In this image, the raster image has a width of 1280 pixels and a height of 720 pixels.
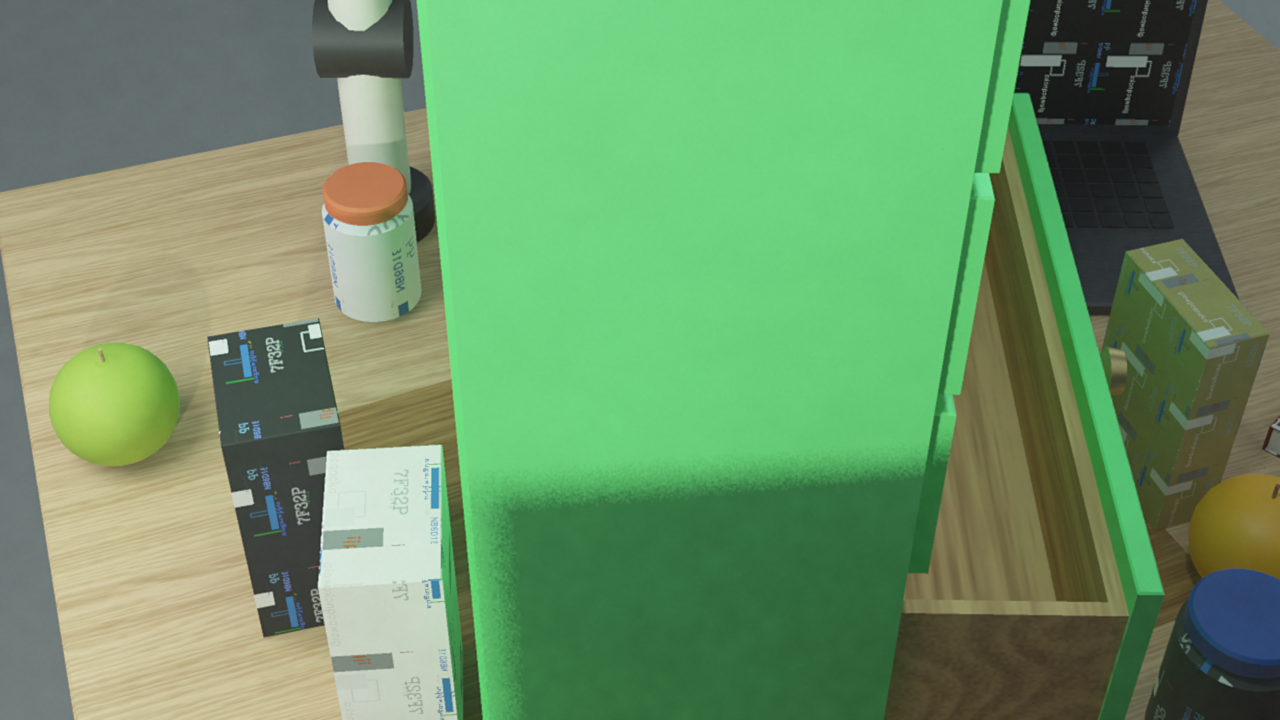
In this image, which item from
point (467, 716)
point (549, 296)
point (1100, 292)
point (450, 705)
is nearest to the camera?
point (549, 296)

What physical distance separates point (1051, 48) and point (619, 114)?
2.757 feet

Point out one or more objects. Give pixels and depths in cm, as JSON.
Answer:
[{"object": "box", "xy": [391, 585], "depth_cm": 84.4}]

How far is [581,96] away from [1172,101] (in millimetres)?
912

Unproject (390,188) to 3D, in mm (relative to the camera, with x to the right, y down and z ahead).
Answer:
(-170, -117, 1189)

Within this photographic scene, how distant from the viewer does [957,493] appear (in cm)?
95.7

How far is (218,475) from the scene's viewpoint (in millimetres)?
1130

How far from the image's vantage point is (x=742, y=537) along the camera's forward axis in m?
0.741

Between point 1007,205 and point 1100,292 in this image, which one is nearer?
point 1007,205

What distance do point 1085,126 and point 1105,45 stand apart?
0.236 ft

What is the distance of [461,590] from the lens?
105.9 centimetres

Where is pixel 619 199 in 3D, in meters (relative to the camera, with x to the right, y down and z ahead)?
(-0.007, -0.057, 0.621)

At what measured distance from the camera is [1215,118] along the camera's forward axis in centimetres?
143.8

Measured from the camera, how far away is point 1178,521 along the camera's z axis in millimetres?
1099

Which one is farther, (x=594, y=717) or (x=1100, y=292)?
(x=1100, y=292)

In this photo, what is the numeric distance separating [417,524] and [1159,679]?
416 millimetres

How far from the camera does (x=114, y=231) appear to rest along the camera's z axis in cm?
131.9

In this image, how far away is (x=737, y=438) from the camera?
0.701 metres
